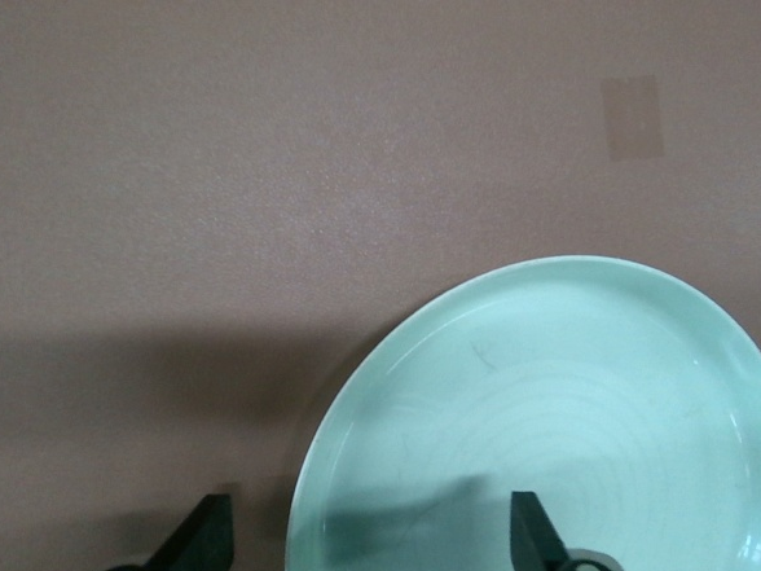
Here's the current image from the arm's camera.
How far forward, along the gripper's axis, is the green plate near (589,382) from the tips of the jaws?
1.5 cm.
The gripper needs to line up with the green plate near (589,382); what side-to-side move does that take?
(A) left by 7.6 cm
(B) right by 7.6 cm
(B)
